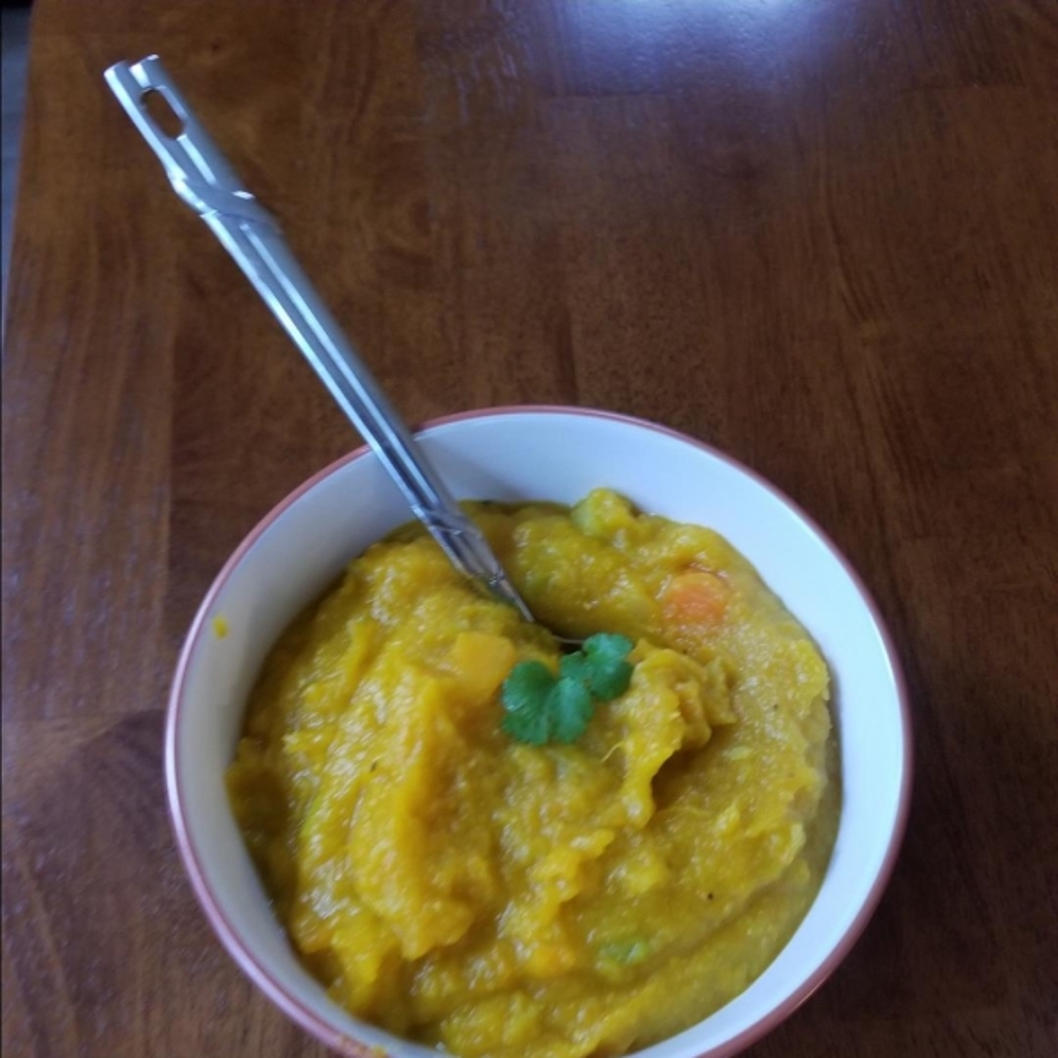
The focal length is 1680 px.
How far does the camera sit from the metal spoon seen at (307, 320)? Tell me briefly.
The estimated depth of the metal spoon seen at (307, 320) from the camera is 32 cm.
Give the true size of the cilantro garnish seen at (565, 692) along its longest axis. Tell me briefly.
Along its longest axis, the cilantro garnish seen at (565, 692) measures 3 cm.
